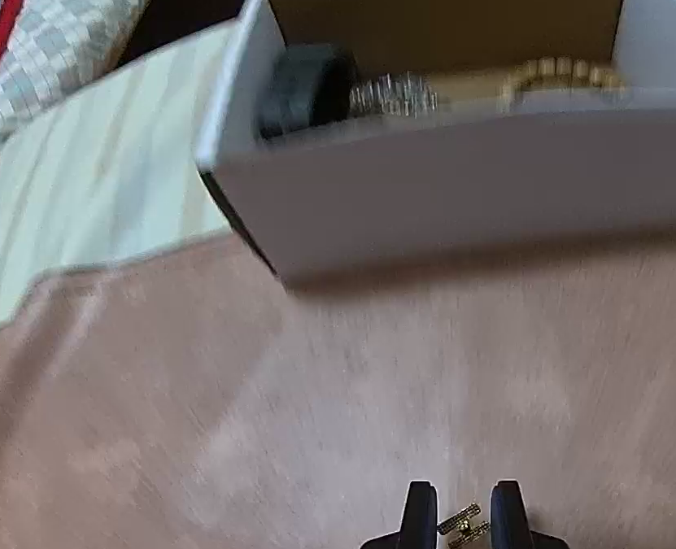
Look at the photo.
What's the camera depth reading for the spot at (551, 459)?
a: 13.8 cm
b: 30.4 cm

a

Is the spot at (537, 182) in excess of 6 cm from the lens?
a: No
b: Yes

b

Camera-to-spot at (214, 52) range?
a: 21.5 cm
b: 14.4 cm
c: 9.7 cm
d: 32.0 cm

d

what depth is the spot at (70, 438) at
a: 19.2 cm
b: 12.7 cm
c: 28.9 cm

a

